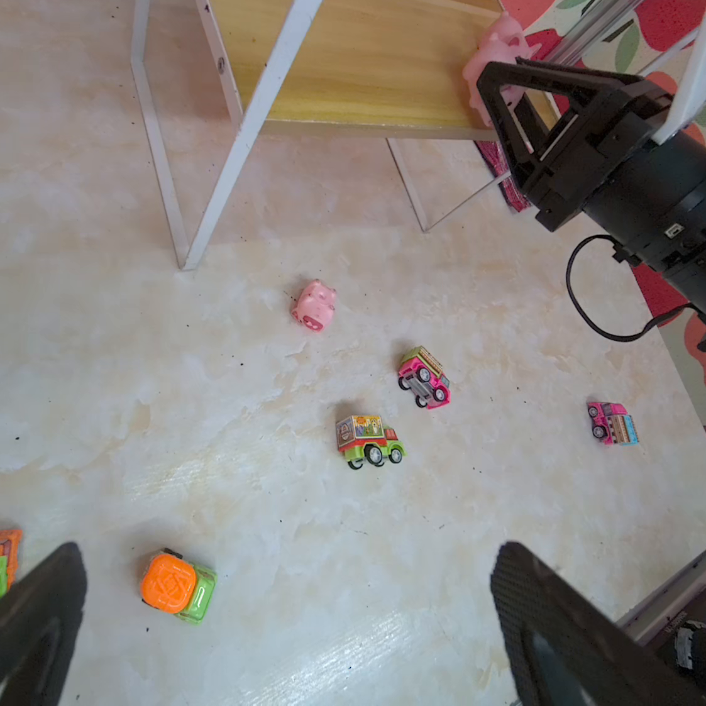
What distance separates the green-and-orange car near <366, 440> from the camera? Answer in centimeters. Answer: About 33.7 centimeters.
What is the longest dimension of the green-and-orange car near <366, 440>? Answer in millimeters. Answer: About 50 millimeters.
